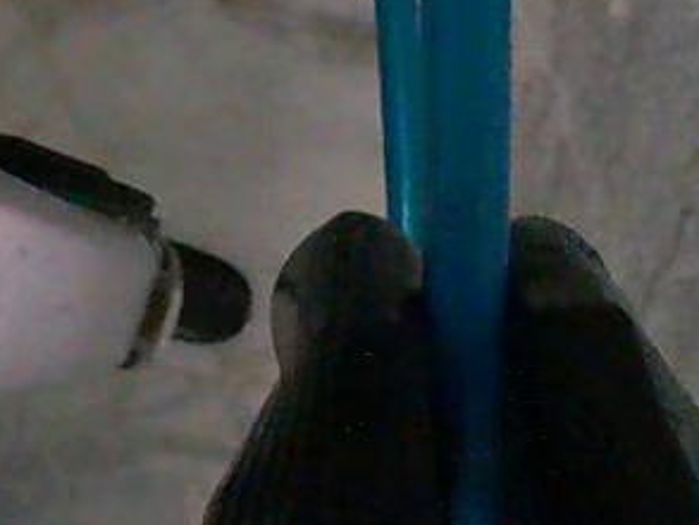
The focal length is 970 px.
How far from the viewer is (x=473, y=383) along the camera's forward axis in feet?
0.26

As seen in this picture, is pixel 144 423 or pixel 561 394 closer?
pixel 561 394

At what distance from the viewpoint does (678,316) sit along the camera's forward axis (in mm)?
756

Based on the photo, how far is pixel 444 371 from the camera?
0.260ft

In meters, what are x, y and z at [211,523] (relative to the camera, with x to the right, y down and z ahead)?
(-0.009, 0.018, 0.067)

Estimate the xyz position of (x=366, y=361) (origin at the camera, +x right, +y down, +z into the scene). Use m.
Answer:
(0.001, 0.007, 0.073)

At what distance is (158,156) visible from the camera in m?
0.73

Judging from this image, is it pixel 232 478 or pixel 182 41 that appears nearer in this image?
pixel 232 478

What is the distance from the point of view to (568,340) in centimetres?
7.3

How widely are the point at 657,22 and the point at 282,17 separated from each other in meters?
0.30

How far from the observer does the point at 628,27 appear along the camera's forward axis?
29.86 inches

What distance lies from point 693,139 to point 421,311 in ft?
2.42

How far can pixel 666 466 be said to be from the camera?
6.3 centimetres

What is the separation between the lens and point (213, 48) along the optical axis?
732mm

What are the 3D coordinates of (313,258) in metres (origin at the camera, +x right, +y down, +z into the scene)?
(-0.003, 0.000, 0.090)

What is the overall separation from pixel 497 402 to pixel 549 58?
712 millimetres

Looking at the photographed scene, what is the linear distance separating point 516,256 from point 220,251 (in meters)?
0.66

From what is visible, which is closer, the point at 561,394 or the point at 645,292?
the point at 561,394

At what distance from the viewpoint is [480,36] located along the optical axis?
0.07 meters

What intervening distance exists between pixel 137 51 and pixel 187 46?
3.8 cm
